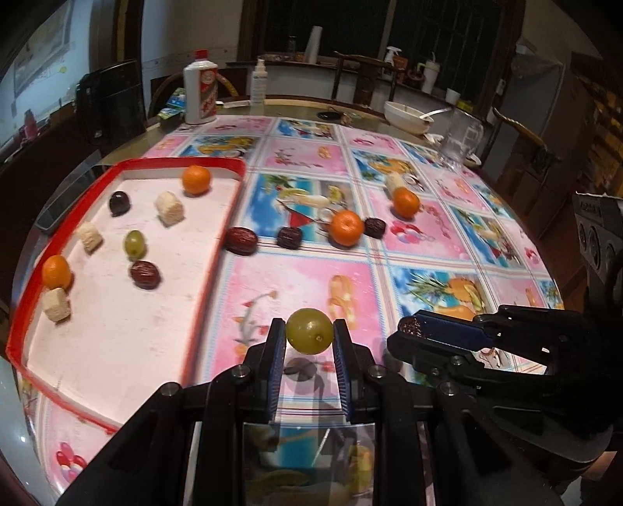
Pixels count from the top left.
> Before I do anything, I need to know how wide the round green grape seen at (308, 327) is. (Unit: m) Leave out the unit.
0.024
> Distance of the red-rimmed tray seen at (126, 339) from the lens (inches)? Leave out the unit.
5.4
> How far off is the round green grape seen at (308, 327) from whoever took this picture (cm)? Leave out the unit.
10.8
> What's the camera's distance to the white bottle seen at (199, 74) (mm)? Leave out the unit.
348
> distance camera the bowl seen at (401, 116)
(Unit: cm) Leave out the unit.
63.2
